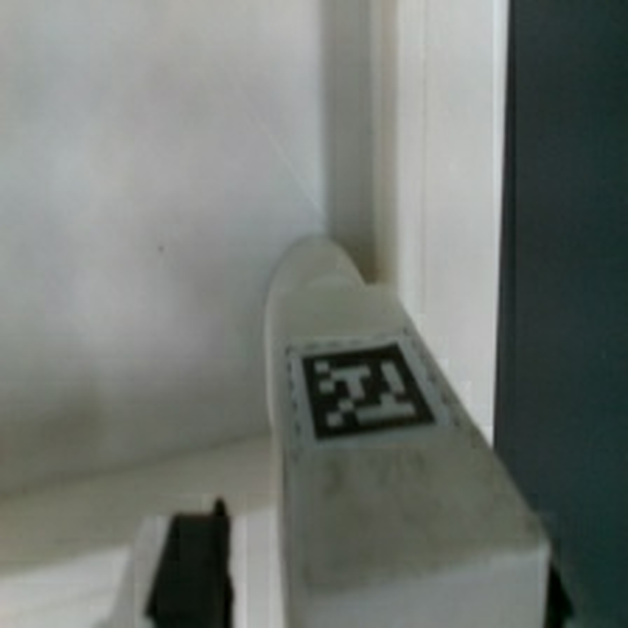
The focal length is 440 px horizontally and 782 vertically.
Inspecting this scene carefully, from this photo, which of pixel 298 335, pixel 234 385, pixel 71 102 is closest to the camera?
pixel 298 335

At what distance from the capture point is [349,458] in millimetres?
67

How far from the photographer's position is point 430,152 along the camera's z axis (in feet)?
0.364

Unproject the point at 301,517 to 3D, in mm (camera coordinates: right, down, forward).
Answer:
(-2, 16, 60)

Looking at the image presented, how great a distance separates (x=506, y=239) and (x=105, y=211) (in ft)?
0.410

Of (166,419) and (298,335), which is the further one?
(166,419)

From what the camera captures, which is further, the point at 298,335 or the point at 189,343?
the point at 189,343

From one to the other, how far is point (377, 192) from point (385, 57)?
0.024 m

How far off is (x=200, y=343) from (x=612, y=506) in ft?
0.526

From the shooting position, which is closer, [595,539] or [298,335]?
[298,335]

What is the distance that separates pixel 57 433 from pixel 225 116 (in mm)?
75

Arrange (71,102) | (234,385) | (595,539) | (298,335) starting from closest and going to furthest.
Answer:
(298,335), (71,102), (234,385), (595,539)

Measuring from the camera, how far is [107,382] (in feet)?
0.441

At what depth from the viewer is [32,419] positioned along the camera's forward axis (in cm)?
13.3

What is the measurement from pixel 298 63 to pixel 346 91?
0.048 feet

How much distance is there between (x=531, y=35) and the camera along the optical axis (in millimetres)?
138

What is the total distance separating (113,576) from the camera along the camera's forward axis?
0.118 metres

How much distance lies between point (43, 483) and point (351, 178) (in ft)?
0.356

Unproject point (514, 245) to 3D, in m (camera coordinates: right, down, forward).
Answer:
(0.066, -0.012, 0.149)

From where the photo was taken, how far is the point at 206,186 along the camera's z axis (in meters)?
0.129

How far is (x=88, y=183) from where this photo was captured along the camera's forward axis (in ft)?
0.408

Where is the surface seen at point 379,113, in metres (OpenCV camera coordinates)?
(0.017, -0.031, 0.125)

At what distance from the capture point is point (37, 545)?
12.1 cm
